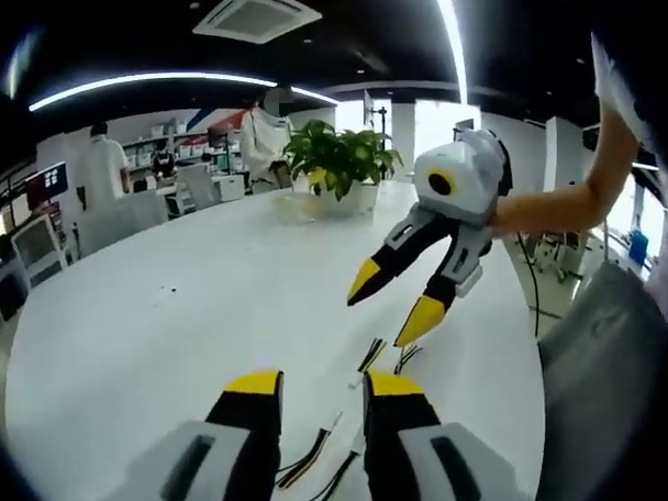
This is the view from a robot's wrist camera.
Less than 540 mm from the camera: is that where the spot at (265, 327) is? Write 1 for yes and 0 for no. 1
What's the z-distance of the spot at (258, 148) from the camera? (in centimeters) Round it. 136 cm or so.
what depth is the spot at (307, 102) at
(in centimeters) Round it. I'd say 534 cm.
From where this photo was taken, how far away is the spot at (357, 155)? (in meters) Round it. It's about 0.65 m away.
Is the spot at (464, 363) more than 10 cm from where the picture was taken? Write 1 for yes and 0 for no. 1
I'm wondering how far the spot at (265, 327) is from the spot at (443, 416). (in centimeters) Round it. It's about 24 cm.
